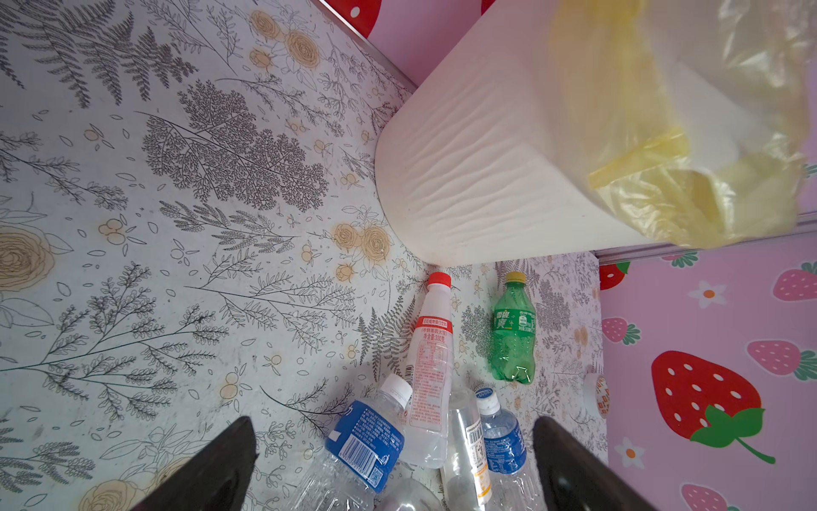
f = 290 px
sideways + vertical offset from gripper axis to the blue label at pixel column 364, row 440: 26 mm left and 150 mm down
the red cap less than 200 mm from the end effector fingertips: no
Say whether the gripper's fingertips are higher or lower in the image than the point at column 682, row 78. lower
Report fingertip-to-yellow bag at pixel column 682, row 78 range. 202 mm
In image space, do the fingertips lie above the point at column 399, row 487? yes
